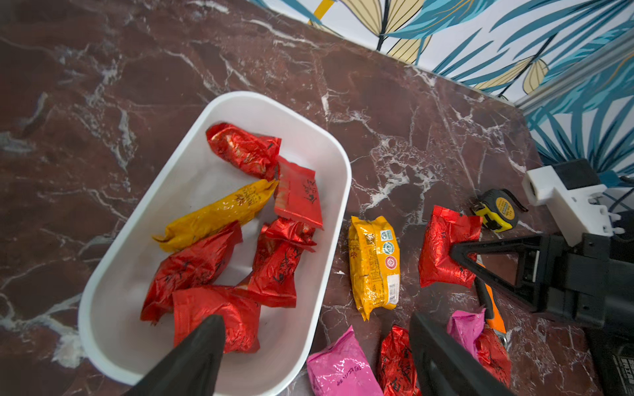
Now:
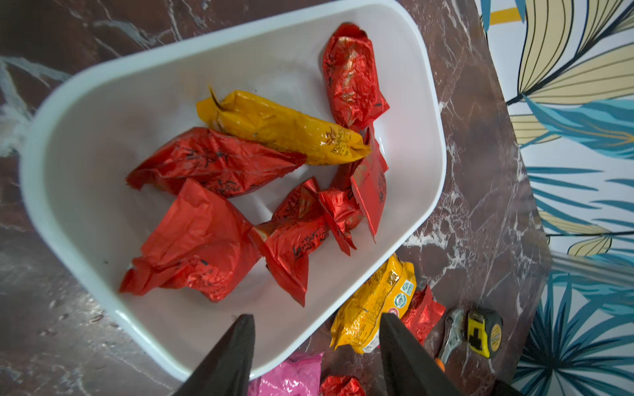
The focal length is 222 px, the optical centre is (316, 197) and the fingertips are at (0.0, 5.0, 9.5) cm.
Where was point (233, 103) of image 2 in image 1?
[171, 232]
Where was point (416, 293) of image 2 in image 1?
[404, 232]
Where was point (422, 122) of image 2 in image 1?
[304, 131]
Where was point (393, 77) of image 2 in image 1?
[266, 122]
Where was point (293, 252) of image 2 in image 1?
[275, 280]
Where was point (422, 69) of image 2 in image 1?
[274, 107]
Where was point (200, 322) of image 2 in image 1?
[259, 371]
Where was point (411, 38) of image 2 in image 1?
[251, 99]
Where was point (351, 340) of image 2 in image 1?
[372, 303]
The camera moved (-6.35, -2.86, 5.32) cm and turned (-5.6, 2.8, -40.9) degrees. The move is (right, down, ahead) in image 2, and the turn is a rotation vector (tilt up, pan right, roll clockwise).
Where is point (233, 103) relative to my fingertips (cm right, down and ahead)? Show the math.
Same point in image 1: (171, 232)
Lens distortion: small
Without the rotation = (171, 232) rotated by (5.6, -2.8, 40.9) degrees = (175, 101)
Parallax in x = 175 - 233 = -58 px
Pixels from centre = 175 - 316 = -141 px
Depth = (focal length * move right - pixels from centre * move ahead) / parallax = (222 * (-6.35) - (-141) * 5.32) / (-58) = (-1409.7 - (-750.12)) / (-58) = -659.58 / (-58) = 11.4 cm
Right of the camera ~ -4.3 cm
Down from the camera ~ -4.5 cm
From the fingertips = (right, down, depth) - fingertips = (-4.3, -4.5, 11.4) - (0.0, 5.0, 9.5) = (-4.3, -9.5, 1.9) cm
Between the fingers? no
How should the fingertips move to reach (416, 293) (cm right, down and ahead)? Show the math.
Same point in image 1: (404, 232)
Lens distortion: small
Without the rotation = (404, 232) rotated by (5.6, -2.8, 40.9) degrees = (356, 255)
Parallax in x = 356 - 416 = -60 px
Pixels from centre = 356 - 316 = 40 px
Depth = (focal length * move right - pixels from centre * move ahead) / parallax = (222 * (-6.35) - 40 * 5.32) / (-60) = (-1409.7 - 212.8) / (-60) = -1622.5 / (-60) = 27.0 cm
Right of the camera ~ 12.2 cm
Down from the camera ~ 11.0 cm
From the fingertips = (right, down, depth) - fingertips = (12.2, 11.0, 27.0) - (0.0, 5.0, 9.5) = (12.2, 6.0, 17.5) cm
Between the fingers? no
